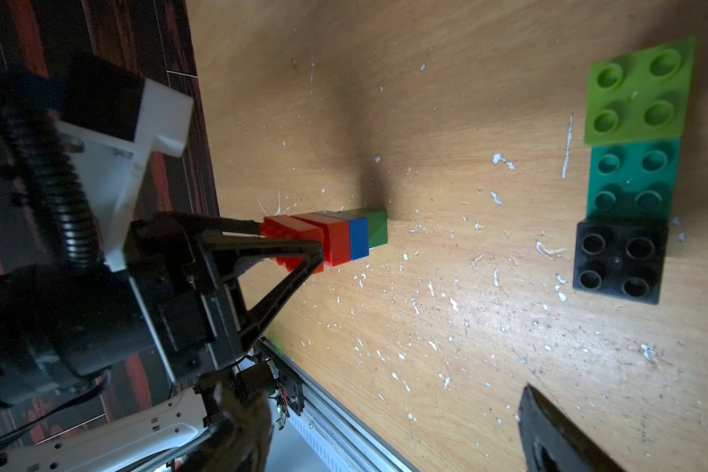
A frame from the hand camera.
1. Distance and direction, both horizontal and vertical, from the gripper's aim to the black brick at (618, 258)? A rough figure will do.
Right: 99 mm, then up: 28 mm.
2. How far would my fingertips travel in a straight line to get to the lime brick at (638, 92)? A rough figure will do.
~144 mm.
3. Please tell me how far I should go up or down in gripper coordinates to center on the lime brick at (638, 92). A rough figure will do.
Up: 88 mm.
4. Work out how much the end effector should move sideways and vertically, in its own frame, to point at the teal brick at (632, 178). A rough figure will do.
Right: 110 mm, then up: 56 mm.
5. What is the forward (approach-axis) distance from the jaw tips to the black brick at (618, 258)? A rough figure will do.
~45 mm.
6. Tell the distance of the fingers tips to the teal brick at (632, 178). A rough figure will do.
~140 mm.
